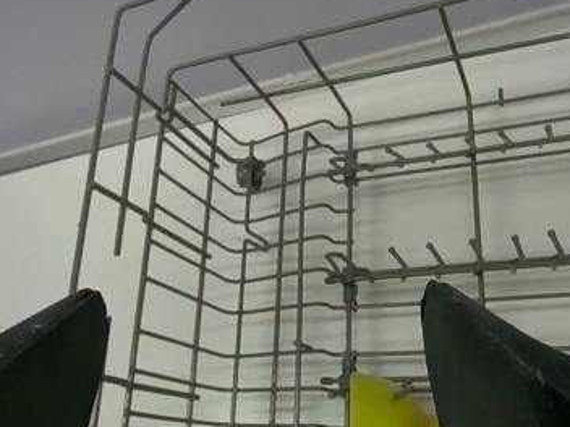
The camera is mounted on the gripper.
Operator: What distance separates the spot at pixel (33, 29) from the camera? Give it in centimeters.
Robot: 63.4 centimetres.
Operator: Give me the depth of the spot at pixel (51, 44). Give it in centimeters.
Robot: 65.4 centimetres.
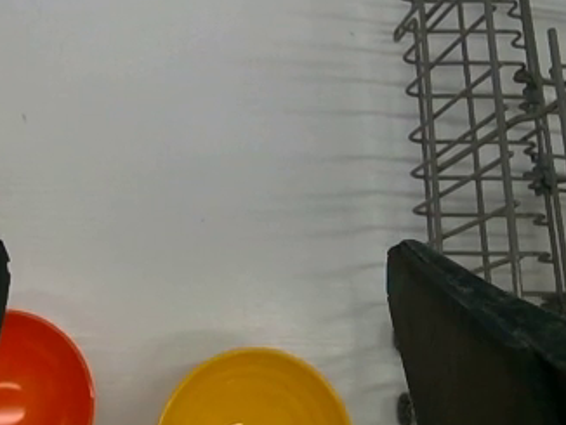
Operator: What distance separates the spot at pixel (105, 160) from the camera? Give it in centimeters.
Robot: 48.8 centimetres.
Operator: Give me the depth of the spot at pixel (401, 203). Give it in centimeters.
Robot: 54.3 centimetres.
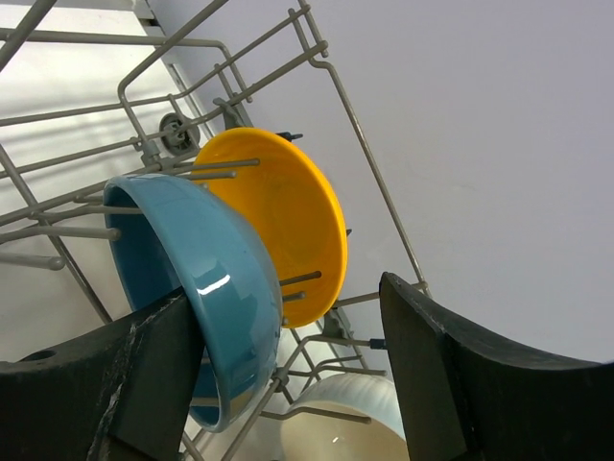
Operator: What distance separates the spot at pixel (152, 254) from the camera? Give it in centimeters.
Robot: 21.7 centimetres.
Operator: Give me the depth of the spot at pixel (412, 60). Give it in centimeters.
Robot: 34.2 centimetres.
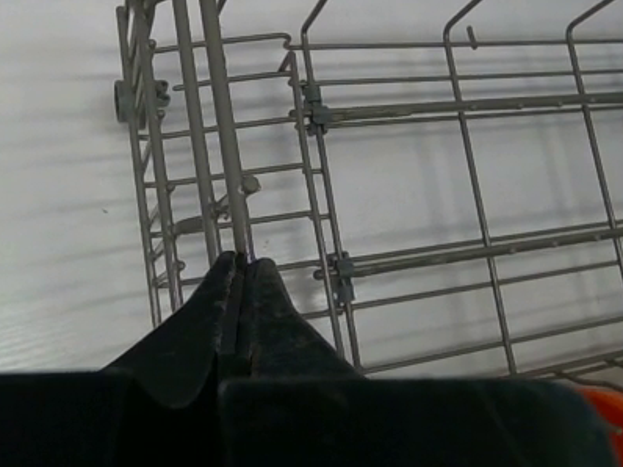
Operator: What distance separates the spot at pixel (421, 325) from the camera? Give it in centimeters.
Robot: 41.8 centimetres.
Operator: Give me the depth of the spot at pixel (280, 336). Give it in centimeters.
Robot: 9.4 centimetres.
